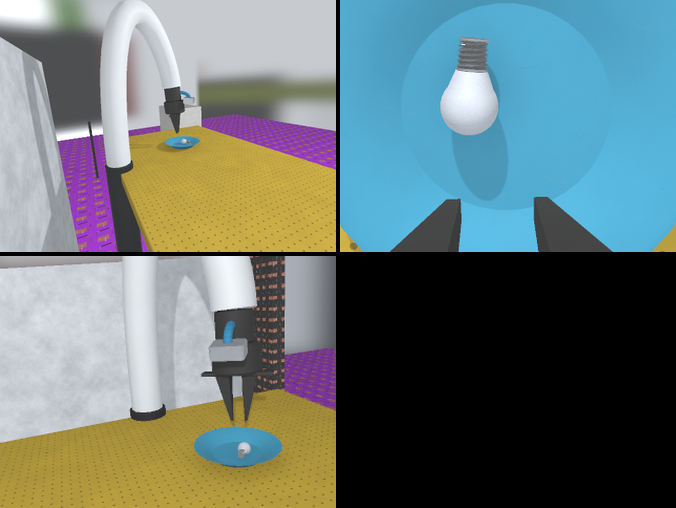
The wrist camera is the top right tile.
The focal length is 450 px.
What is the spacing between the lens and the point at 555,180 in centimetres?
18.7

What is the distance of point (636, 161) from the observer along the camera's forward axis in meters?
0.178

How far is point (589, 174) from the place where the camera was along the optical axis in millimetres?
186

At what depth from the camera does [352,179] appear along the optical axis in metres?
0.174

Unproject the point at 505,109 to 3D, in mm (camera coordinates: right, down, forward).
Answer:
(-1, -7, 180)

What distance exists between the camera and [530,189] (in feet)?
0.615

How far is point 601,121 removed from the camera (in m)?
0.181

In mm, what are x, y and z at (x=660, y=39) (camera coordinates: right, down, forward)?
(56, -32, 163)

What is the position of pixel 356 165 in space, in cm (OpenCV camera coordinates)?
(-5.9, 1.5, 17.4)

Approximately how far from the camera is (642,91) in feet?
0.567

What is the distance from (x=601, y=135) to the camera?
7.19 inches

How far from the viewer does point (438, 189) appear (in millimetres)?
187
